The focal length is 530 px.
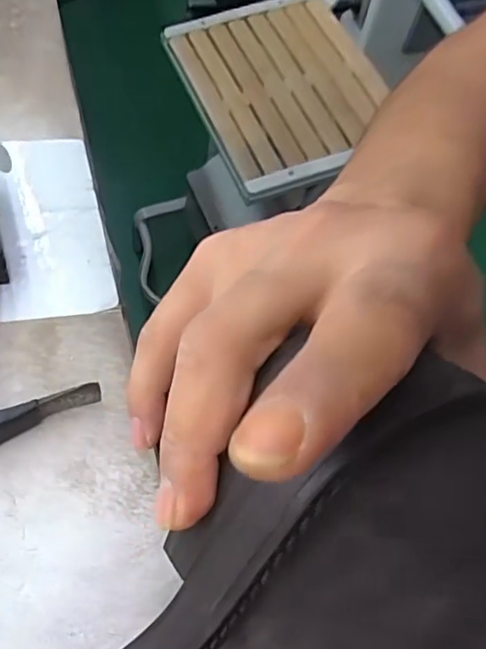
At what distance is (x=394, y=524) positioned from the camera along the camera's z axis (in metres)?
0.12

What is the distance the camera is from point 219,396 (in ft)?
0.47

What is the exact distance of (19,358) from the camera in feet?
1.16

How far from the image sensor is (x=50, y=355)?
14.15 inches

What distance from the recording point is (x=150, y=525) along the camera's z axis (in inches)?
11.89

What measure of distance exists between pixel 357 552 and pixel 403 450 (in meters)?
0.03

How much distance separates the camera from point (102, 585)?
27.7cm

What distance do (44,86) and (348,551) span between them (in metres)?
0.50

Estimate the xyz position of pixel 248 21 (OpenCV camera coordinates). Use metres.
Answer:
(-0.017, -0.458, 1.078)

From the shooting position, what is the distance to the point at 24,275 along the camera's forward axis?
0.40m

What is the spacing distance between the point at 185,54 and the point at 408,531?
1.03 m

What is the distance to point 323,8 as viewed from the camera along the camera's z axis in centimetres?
114.7

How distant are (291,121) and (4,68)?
523mm

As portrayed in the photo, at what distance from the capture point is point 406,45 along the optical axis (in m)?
1.46

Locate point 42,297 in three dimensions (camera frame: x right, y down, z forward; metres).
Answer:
(-0.147, -0.016, 0.386)

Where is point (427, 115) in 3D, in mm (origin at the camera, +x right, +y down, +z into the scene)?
(74, -82, 299)
